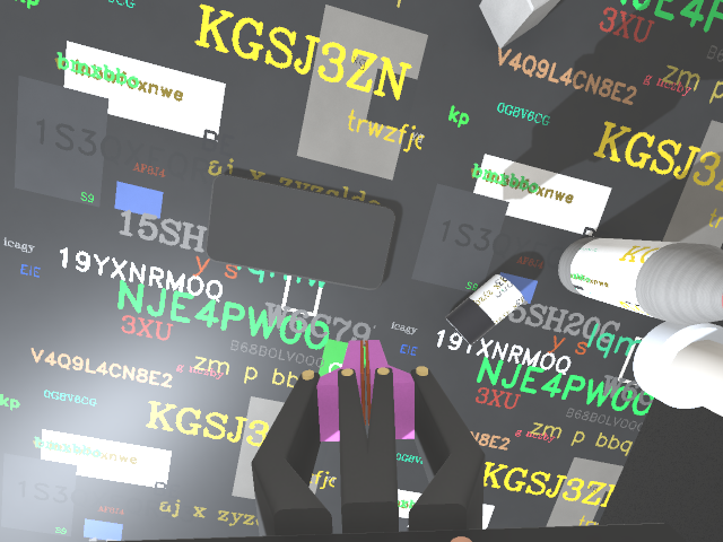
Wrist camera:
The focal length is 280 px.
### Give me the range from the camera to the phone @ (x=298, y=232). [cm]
24.6 centimeters

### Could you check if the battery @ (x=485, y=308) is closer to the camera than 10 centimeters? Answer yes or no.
no

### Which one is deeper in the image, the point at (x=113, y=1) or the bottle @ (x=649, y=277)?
the point at (x=113, y=1)

